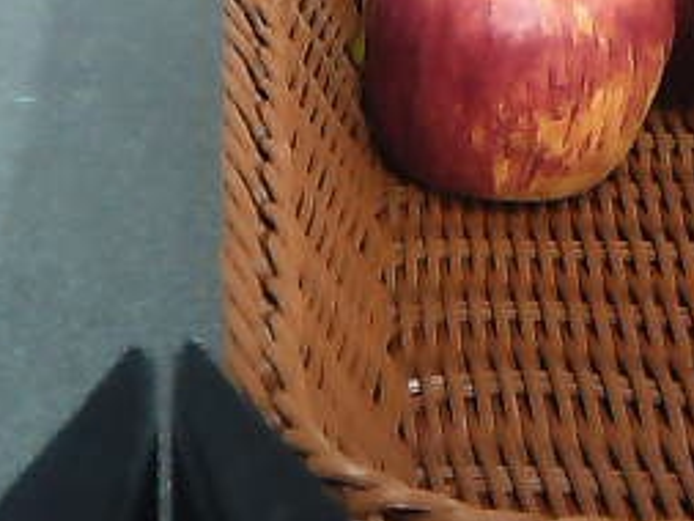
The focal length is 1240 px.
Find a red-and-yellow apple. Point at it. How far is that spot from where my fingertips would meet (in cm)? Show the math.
Where the fingertips would meet: pixel (176, 383), depth ≈ 12.3 cm
Red-and-yellow apple: pixel (519, 12), depth ≈ 27.0 cm
Forward = object depth - fingertip depth = 27.0 - 12.3 = 14.7 cm
Right of the fingertips ≈ 7.5 cm
Down from the fingertips ≈ -4.5 cm
Straight-line distance = sqrt(forward^2 + right^2 + down^2) = sqrt(14.7^2 + 7.5^2 + (-4.5)^2) = 17.1 cm
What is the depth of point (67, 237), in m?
0.320
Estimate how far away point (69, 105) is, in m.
0.370
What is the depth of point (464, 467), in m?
0.244
